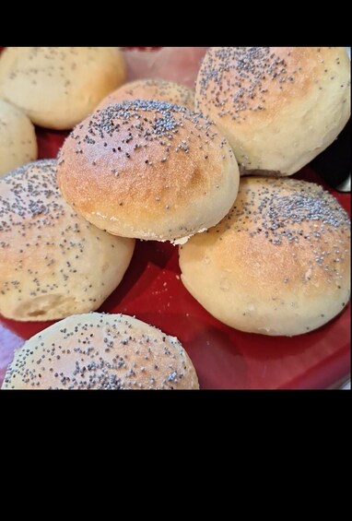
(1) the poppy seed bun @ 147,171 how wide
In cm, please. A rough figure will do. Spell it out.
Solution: Eight centimetres.
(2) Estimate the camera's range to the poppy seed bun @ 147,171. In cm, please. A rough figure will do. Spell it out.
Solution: Thirty-four centimetres.
